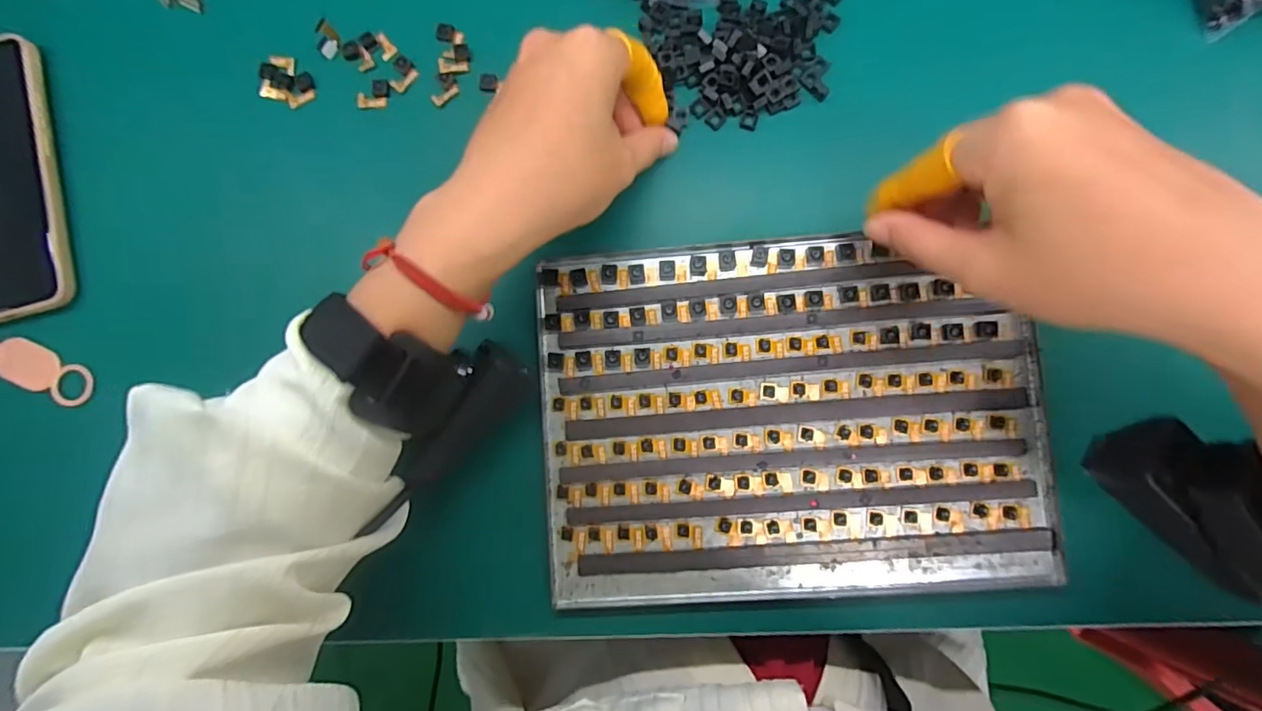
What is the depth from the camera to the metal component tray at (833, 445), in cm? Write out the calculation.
Edge pixels: (544, 425), (1048, 425)
Actual size across the view ≈ 25.9 cm
Size in pixels = 1048 - 544 = 504 px
Focal length ≈ 570 px
Distance from the camera = focal length · actual size / size in pixels = 570 · 25.9 / 504 = 29.3 cm
